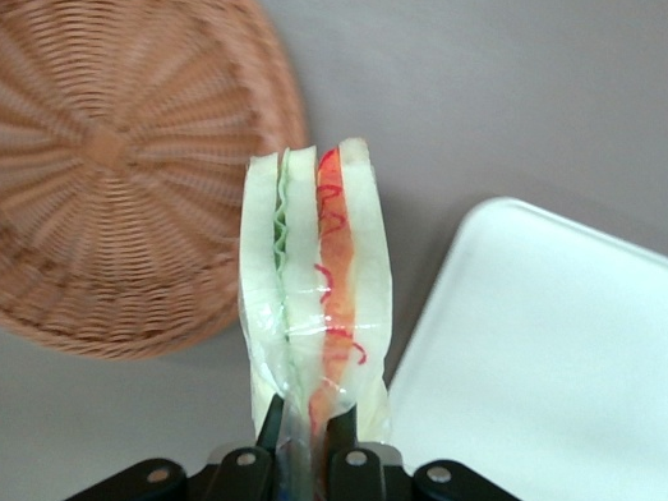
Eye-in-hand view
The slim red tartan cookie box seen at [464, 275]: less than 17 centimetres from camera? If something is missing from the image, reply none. none
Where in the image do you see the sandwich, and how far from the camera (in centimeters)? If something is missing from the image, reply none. [314, 293], 14.5 centimetres
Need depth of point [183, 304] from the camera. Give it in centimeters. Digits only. 37.1
